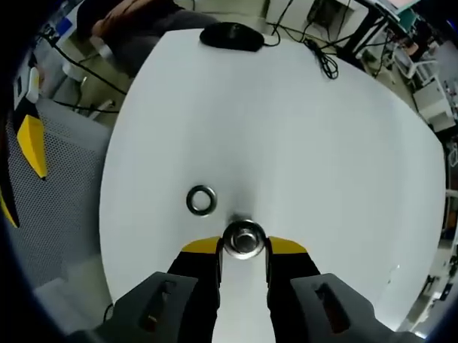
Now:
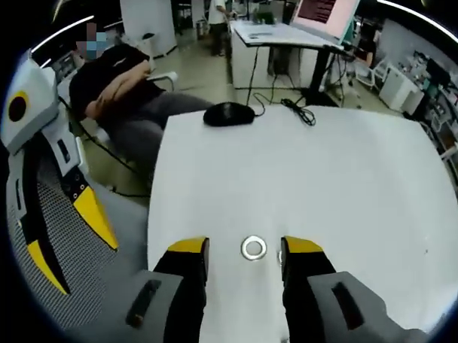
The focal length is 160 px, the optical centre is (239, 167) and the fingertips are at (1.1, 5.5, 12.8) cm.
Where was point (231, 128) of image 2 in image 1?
[231, 52]
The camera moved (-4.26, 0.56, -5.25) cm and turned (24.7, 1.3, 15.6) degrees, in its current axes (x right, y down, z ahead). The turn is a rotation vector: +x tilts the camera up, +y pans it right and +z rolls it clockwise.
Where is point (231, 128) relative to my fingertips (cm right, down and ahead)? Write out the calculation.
Same point in image 1: (231, 52)
Lens distortion: too large to triangulate
Depth: about 33.6 cm
Right of the camera: about -1.7 cm
Down from the camera: about -8.5 cm
From the fingertips = (right, down, depth) - fingertips = (-1.7, -8.5, 33.6) - (1.1, 5.5, 12.8) = (-2.8, -14.0, 20.8) cm
Between the fingers? no
